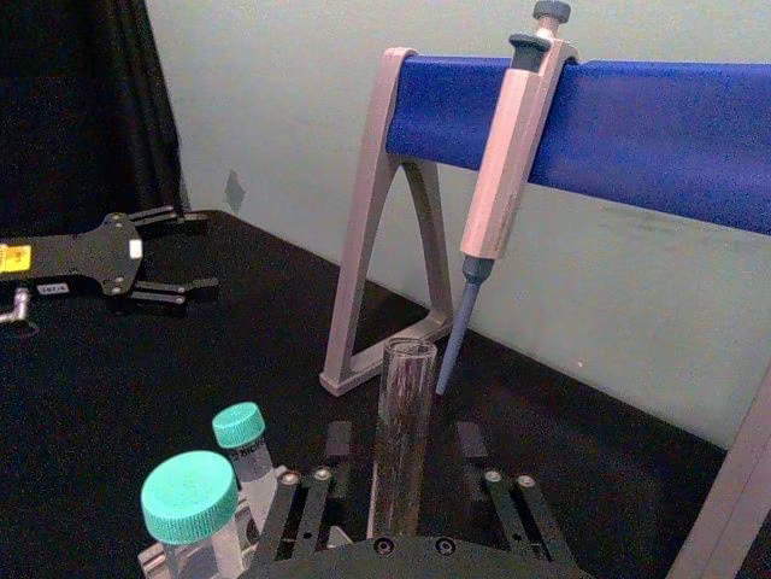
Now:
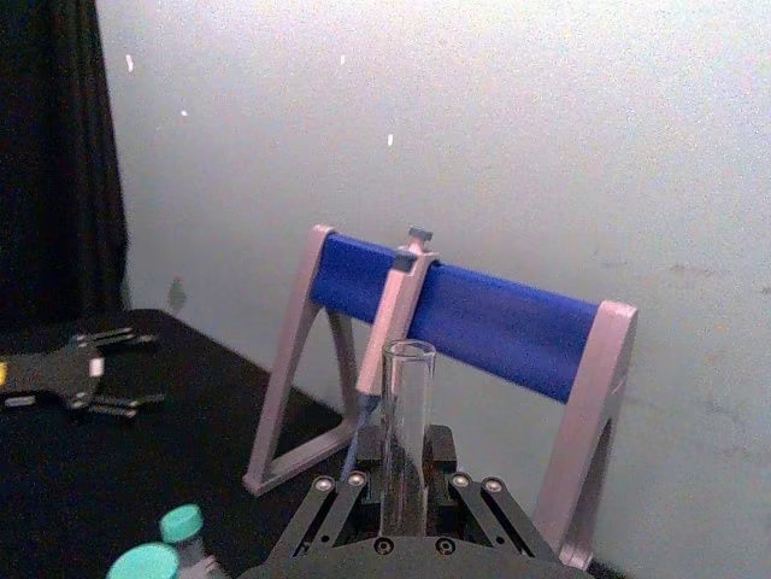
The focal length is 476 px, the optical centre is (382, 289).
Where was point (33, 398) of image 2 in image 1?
[65, 285]
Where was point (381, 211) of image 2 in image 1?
[470, 36]
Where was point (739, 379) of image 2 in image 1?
out of view
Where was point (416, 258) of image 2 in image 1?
[548, 47]
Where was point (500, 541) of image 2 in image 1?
on the gripper
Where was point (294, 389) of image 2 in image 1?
[370, 280]
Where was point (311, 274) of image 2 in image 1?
[386, 114]
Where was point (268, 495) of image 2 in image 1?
[349, 395]
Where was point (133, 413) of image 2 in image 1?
[181, 299]
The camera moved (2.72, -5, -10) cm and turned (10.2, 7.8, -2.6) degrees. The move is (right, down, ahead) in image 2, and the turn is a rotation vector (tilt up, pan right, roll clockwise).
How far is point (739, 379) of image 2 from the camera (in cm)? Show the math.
In image 1: out of view, so can't triangulate
Estimated depth ≈ 35.5 cm
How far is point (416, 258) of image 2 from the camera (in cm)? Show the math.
In image 1: (548, 47)
Lens distortion: small
With the camera's turn undone = (548, 47) rotated by (-10.2, -7.8, 2.6) degrees = (477, 158)
Parallax in y = 158 - 258 = -100 px
Pixels from centre = 158 - 289 = -131 px
Depth = (focal length * move down - pixels from centre * move ahead) / parallax = (476 * (-5) - (-131) * (-10)) / (-100) = (-2380 - 1310) / (-100) = -3690 / (-100) = 36.9 cm
